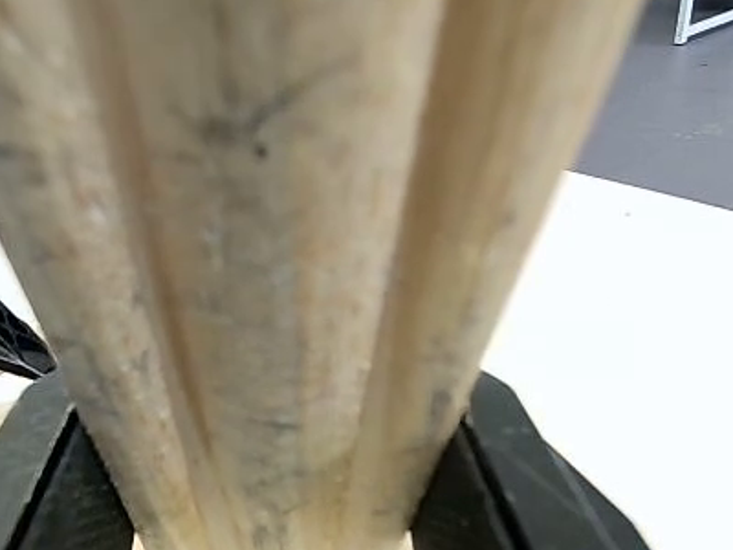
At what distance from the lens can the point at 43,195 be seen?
0.139ft

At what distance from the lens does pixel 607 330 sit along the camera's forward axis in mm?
281

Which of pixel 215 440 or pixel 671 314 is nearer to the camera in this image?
pixel 215 440

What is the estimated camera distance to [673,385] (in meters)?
0.247

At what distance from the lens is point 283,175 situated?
0.149ft

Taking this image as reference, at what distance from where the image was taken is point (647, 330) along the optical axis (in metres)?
0.277

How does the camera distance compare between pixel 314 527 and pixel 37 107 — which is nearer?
pixel 37 107

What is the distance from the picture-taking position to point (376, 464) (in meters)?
0.065

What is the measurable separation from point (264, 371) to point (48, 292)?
0.071 feet

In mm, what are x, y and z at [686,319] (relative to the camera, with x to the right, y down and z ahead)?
(142, 22, 279)

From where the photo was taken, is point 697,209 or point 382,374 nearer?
point 382,374

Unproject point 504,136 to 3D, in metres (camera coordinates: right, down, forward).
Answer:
(0.011, -0.011, 0.048)

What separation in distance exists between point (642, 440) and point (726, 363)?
2.25 inches

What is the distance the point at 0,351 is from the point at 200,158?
0.664 feet

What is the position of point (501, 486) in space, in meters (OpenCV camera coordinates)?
(0.014, 0.022, 0.059)

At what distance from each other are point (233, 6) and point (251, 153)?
1.0cm

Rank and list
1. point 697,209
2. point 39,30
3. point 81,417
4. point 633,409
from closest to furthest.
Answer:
point 39,30 → point 81,417 → point 633,409 → point 697,209

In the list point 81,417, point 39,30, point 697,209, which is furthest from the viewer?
point 697,209

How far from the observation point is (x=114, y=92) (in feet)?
0.132

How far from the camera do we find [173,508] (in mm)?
65

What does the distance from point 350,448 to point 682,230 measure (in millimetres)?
329

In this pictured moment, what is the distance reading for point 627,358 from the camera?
26.3cm
